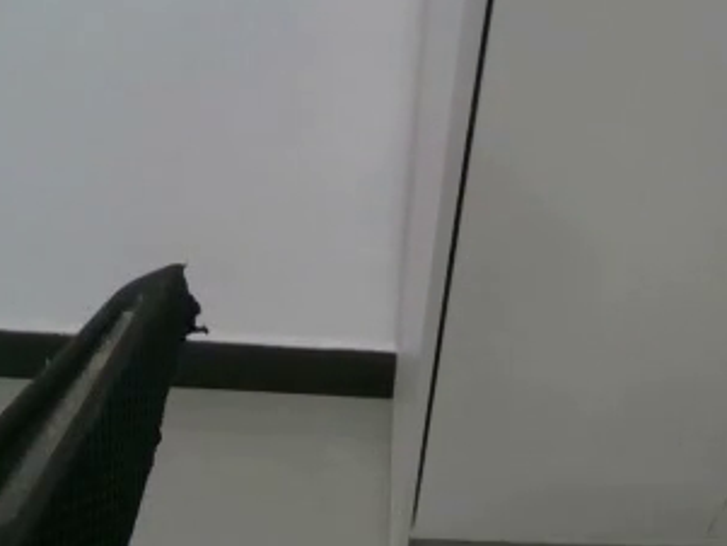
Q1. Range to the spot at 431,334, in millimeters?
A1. 418 millimeters

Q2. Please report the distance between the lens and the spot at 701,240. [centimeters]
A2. 37.6 centimeters

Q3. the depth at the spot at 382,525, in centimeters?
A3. 68.2 centimeters

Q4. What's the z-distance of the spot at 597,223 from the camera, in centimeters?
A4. 37.2 centimeters

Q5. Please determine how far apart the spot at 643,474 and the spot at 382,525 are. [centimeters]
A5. 26.2 centimeters

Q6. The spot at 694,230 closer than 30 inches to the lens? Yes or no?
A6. Yes

